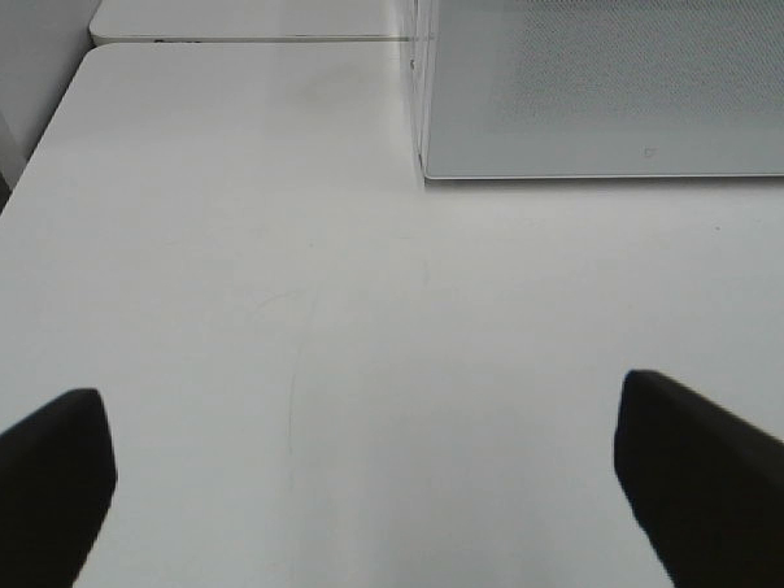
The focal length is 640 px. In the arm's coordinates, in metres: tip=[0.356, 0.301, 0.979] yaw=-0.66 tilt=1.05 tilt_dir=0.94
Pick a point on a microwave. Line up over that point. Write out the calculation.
Microwave: at (531, 87)
Where the gripper would land: below the picture
Error right in the picture ≈ 0.119 m
Error up in the picture ≈ 0.357 m
Picture right, in the arm's axes = (cos(yaw), sin(yaw)) = (cos(-0.66), sin(-0.66)) = (0.790, -0.613)
Picture up, in the arm's axes = (-sin(yaw), cos(yaw)) = (0.613, 0.790)
Move = error right · picture right + error up · picture up = 0.119 · (0.790, -0.613) + 0.357 · (0.613, 0.790) = (0.313, 0.209) m
New position = tip + move = (0.356, 0.301) + (0.313, 0.209) = (0.669, 0.510) m
Distance to move = √(0.313² + 0.209²) = 0.376 m
Lined up before moving (within 0.02 m)? 0.376 ≥ 0.02, so no
